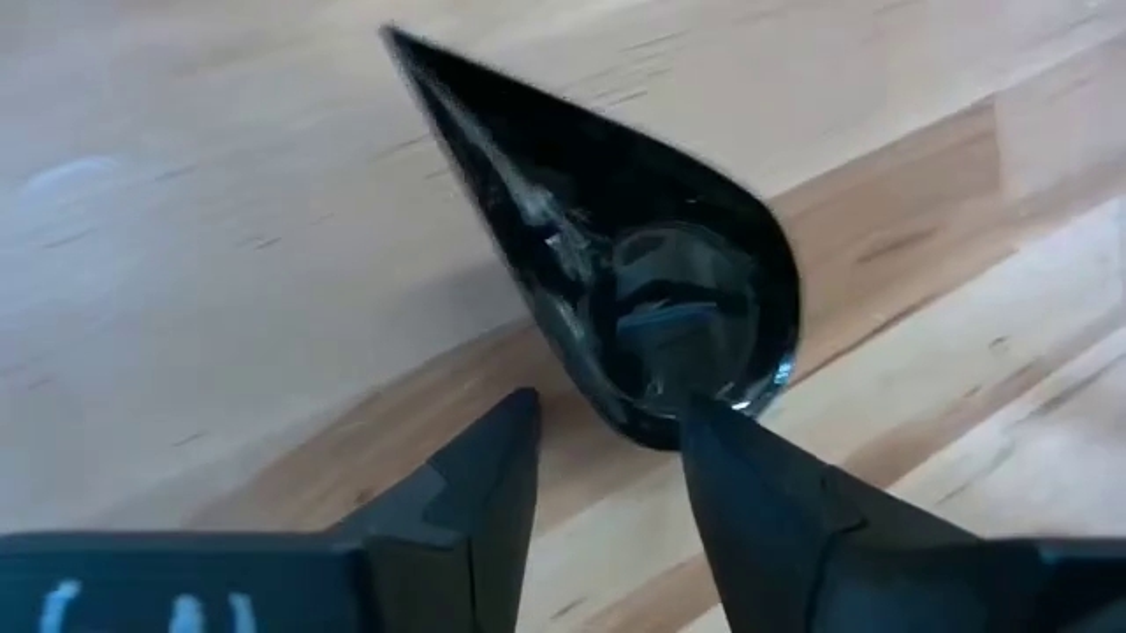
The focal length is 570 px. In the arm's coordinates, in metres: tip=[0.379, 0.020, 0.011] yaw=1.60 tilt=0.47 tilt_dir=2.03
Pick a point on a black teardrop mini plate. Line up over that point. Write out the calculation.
Black teardrop mini plate: at (599, 248)
Going straight down, the gripper lands at: (619, 420)
Error right in the image ≈ -0.006 m
Error up in the image ≈ 0.033 m
Image right, in the arm's axes = (cos(yaw), sin(yaw)) = (cos(1.60), sin(1.60)) = (-0.029, 1.000)
Image up, in the arm's axes = (-sin(yaw), cos(yaw)) = (-1.000, -0.029)
Move = error right · image right + error up · image up = -0.006 · (-0.029, 1.000) + 0.033 · (-1.000, -0.029) = (-0.033, -0.007) m
New position = tip + move = (0.379, 0.020) + (-0.033, -0.007) = (0.346, 0.013) m
Distance to move = √((-0.033)² + (-0.007)²) = 0.034 m
Lined up before the move (within 0.02 m)? 0.034 ≥ 0.02, so no
